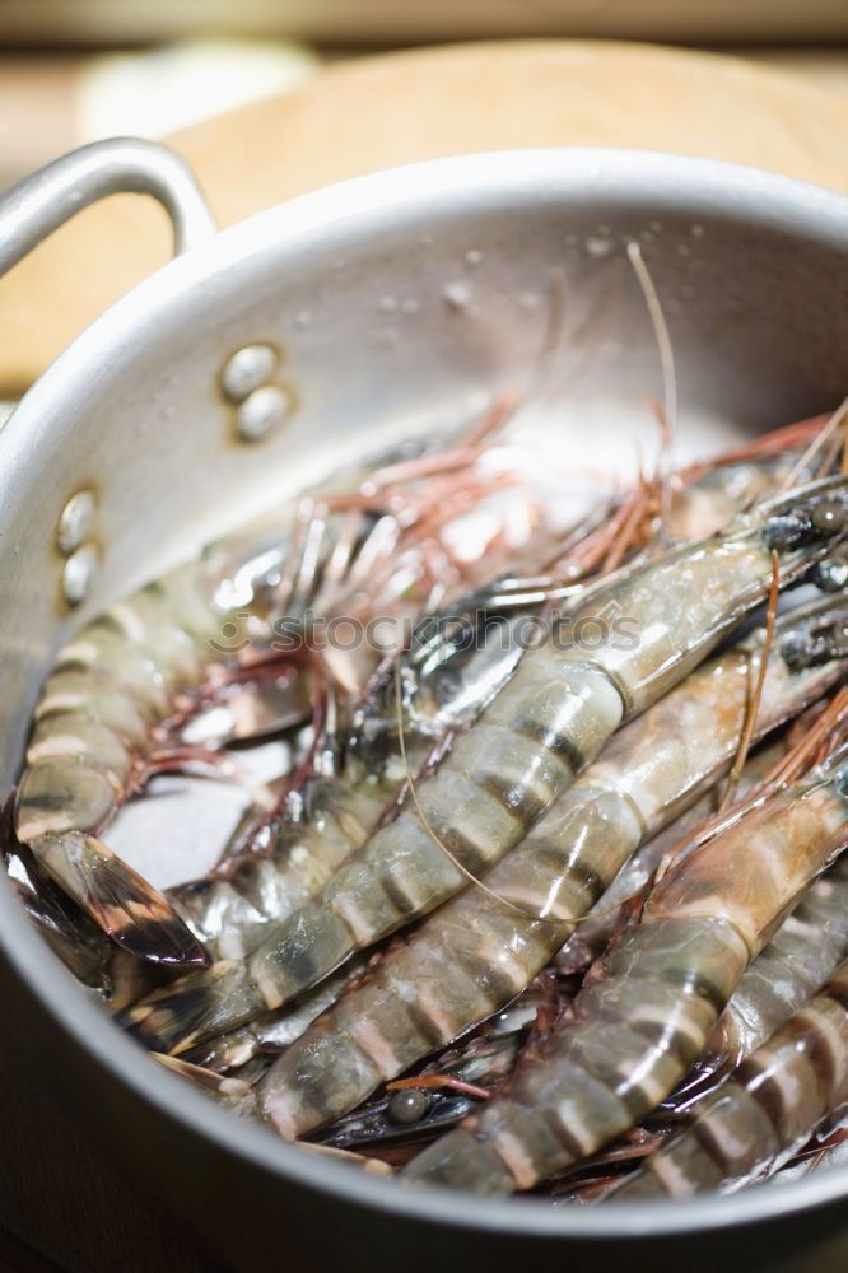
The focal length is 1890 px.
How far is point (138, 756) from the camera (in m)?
0.396
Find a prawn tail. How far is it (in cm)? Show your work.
Location: (119, 899)
Opposite edges: (43, 835), (197, 966)
Span in the image = √((197 - 43)² + (966 - 835)²) = 202 px
Actual span ≈ 3.6 cm
Depth = focal length × actual span / span in the image = 1890 × 3.6 / 202 = 33.7 cm
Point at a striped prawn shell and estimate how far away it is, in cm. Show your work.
Location: (534, 884)
Opposite edges: (279, 1128), (819, 609)
Span in the image = √((819 - 279)² + (1128 - 609)²) = 749 px
Actual span ≈ 13.5 cm
Depth = focal length × actual span / span in the image = 1890 × 13.5 / 749 = 34.1 cm
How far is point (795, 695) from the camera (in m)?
0.372
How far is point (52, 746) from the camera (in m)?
0.371
